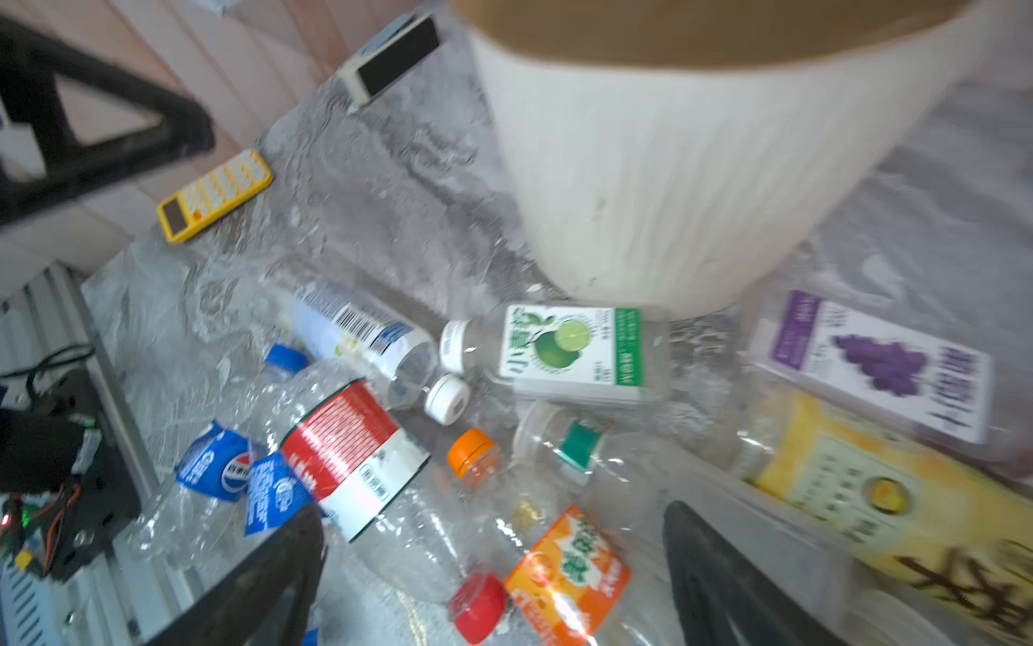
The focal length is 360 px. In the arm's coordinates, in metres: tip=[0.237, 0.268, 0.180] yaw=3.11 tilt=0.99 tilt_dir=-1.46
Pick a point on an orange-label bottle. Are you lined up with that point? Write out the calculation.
Orange-label bottle: at (564, 571)
Going straight down, the gripper lands at: (533, 526)
Error right in the picture ≈ 0.015 m
Error up in the picture ≈ -0.019 m
Picture right, in the arm's axes = (cos(yaw), sin(yaw)) = (cos(3.11), sin(3.11)) = (-1.000, 0.032)
Picture up, in the arm's axes = (-sin(yaw), cos(yaw)) = (-0.032, -1.000)
Move = error right × picture right + error up × picture up = 0.015 × (-1.000, 0.032) + (-0.019) × (-0.032, -1.000) = (-0.014, 0.019) m
Goal = tip + move = (0.237, 0.268) + (-0.014, 0.019) = (0.223, 0.287) m
Length of the move = √((-0.014)² + 0.019²) = 0.024 m
Lined up (within 0.02 m)? 0.024 ≥ 0.02, so no
